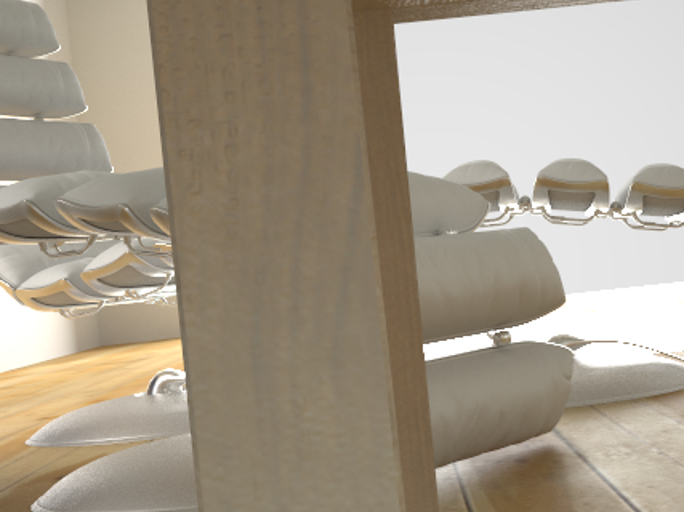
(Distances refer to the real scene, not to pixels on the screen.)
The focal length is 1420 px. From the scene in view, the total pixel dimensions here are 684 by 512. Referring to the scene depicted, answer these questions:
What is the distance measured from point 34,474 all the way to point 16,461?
0.24 metres

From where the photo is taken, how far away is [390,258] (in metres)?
0.69

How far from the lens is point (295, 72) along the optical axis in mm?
279

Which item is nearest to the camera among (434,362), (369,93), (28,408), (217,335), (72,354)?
(217,335)

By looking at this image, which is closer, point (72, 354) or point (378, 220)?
point (378, 220)

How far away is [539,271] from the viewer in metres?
1.88

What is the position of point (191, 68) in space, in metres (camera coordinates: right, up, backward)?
(-0.03, 0.04, -0.28)

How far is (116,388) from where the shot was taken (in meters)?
4.29

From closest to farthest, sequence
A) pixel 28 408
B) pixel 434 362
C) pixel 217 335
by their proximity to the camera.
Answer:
pixel 217 335 → pixel 434 362 → pixel 28 408

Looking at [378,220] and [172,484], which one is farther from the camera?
[172,484]

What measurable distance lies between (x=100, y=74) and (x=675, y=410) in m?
6.66

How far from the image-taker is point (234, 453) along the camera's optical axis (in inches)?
11.0

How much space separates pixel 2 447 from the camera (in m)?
2.83

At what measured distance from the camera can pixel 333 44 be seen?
279mm

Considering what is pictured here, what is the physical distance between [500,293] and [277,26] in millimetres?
1536

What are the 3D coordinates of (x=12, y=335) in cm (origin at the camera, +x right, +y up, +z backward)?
(-148, -35, -651)

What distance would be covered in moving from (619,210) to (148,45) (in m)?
6.25

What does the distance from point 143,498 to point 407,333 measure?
1.12 meters

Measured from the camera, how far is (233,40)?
0.92 feet

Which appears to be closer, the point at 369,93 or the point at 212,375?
the point at 212,375

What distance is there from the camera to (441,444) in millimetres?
1666

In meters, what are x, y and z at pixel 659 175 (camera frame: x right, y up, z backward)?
(0.53, 0.14, -2.35)

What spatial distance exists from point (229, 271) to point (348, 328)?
0.03 meters
